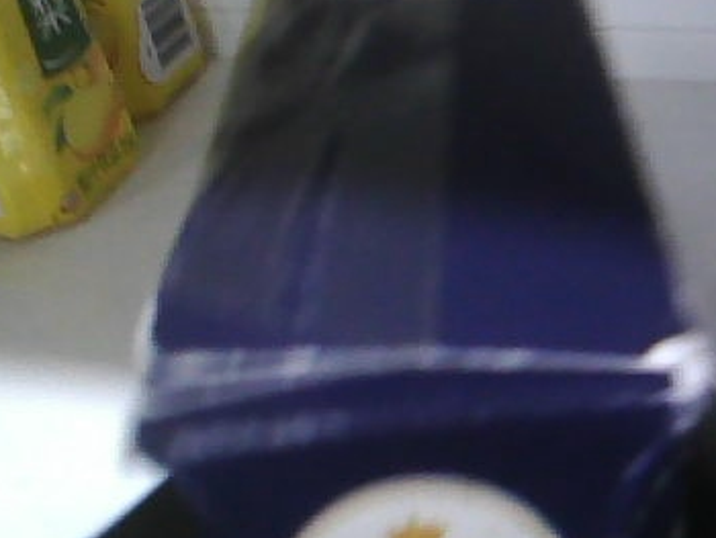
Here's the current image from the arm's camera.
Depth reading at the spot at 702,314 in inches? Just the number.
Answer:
9.8
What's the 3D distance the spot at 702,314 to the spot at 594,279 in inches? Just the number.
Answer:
7.4
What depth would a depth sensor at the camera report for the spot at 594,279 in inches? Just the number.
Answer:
2.9
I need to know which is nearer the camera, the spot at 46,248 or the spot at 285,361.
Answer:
spot at 285,361
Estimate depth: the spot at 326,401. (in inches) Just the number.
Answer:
2.8
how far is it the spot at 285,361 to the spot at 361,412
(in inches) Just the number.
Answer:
0.3
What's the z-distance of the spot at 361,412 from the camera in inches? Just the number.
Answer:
2.8
